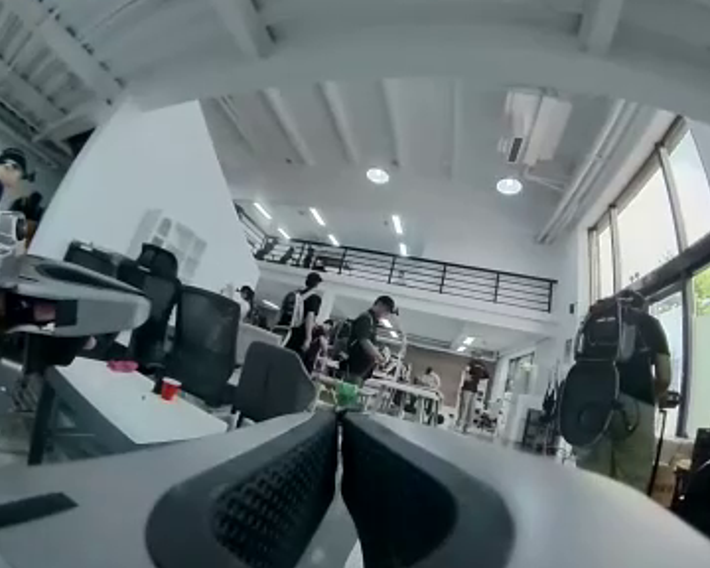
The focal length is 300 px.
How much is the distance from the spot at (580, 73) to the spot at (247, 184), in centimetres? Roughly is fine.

I'd say 898 cm.

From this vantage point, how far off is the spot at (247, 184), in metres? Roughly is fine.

Roughly 8.57 m.

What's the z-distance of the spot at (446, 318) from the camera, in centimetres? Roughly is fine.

715 cm or so.

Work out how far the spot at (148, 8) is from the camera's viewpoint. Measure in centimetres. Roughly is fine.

That's 133 cm.

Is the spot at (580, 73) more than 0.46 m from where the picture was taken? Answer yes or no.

yes

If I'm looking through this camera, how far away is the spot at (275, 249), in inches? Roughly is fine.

The depth is 331 in.

